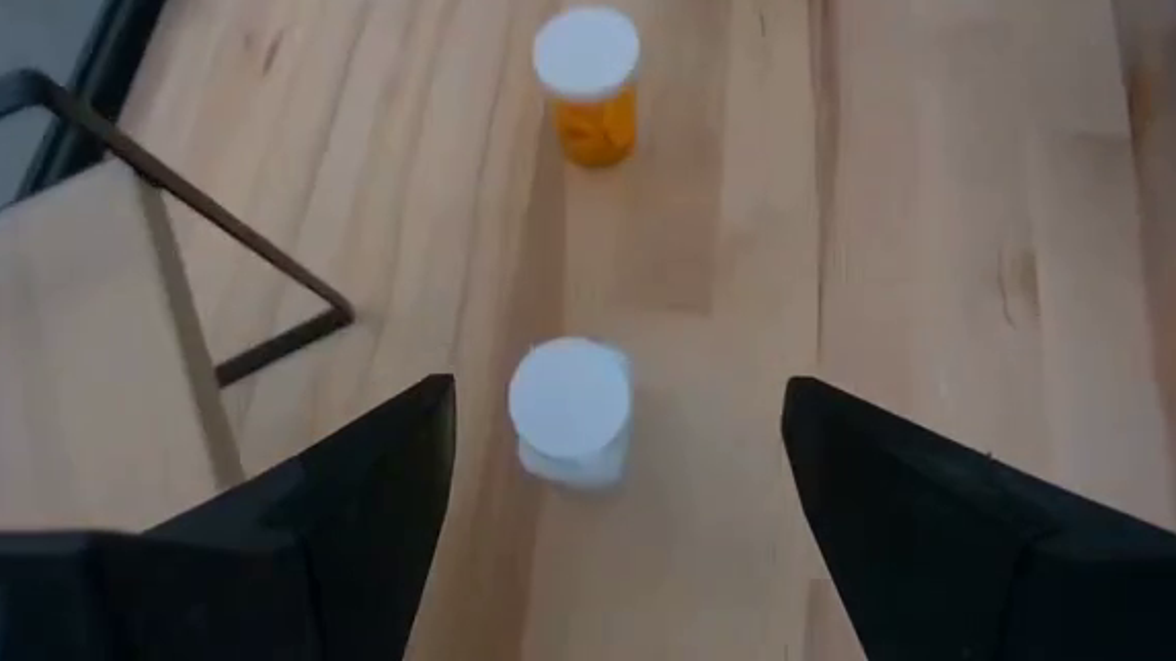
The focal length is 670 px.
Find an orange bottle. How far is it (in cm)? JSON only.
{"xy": [590, 44], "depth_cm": 27.4}
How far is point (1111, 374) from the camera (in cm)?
27.1
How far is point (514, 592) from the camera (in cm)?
27.0
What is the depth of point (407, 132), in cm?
35.1
